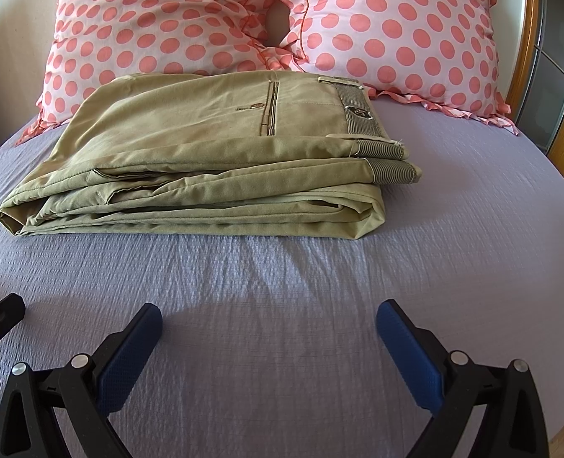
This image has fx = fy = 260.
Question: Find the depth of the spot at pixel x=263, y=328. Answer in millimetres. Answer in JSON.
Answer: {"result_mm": 109}

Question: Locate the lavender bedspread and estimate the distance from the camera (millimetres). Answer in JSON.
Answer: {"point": [271, 315], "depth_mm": 113}

